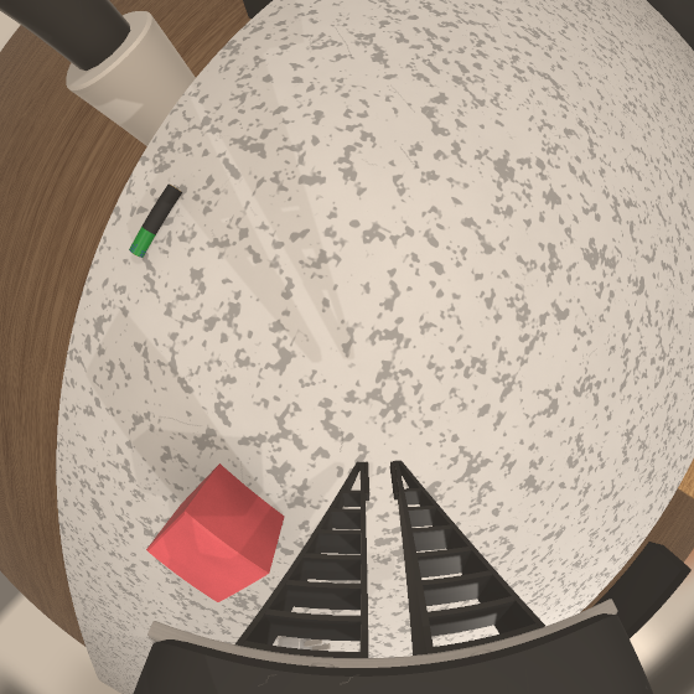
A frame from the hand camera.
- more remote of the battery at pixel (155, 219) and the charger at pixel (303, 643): the charger
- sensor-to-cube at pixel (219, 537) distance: 12.0 cm
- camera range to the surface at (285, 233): 15.1 cm
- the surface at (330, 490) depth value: 17.0 cm
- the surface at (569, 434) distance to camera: 16.8 cm
